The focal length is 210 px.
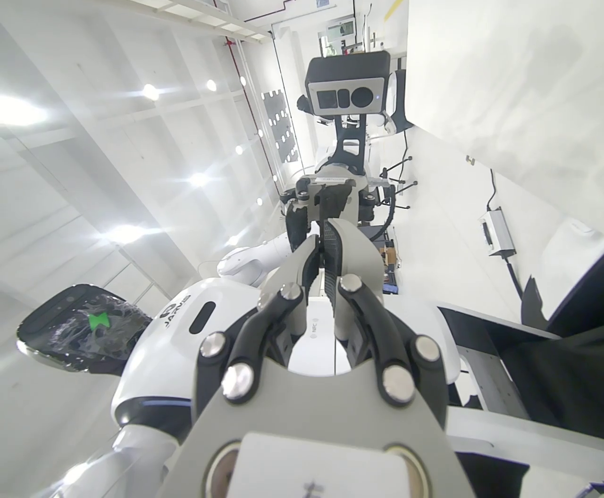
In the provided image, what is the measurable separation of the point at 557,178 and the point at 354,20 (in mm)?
6930

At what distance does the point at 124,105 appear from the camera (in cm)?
354.8

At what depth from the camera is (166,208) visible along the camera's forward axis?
4071mm

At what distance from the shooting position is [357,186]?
0.718 feet

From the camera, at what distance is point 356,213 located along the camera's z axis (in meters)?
0.206

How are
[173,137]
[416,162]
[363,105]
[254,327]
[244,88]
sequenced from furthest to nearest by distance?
[244,88], [173,137], [416,162], [363,105], [254,327]

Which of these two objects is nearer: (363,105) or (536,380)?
(363,105)

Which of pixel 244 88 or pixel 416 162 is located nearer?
pixel 416 162

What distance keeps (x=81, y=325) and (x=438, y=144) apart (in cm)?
259.7

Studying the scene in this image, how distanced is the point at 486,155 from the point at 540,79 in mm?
84

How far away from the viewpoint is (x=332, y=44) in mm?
5380

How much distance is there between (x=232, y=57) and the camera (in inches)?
231.21

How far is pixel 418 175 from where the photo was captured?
2.764 metres

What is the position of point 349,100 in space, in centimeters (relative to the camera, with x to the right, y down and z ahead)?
(2.5, -11.2, 17.6)

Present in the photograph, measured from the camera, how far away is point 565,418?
0.365 m

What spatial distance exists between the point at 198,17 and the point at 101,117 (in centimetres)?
327.6

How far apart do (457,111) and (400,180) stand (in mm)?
3500

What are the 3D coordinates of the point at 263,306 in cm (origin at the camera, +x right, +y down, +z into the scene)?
(-2.2, 2.9, 8.3)

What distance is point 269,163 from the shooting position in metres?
7.066

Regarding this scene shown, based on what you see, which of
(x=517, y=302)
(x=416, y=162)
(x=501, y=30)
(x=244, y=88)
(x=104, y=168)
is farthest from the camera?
(x=244, y=88)

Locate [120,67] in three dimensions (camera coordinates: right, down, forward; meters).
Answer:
(-3.324, -2.747, 3.484)

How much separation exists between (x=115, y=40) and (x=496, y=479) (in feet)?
19.538

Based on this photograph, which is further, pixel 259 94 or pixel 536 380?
pixel 259 94
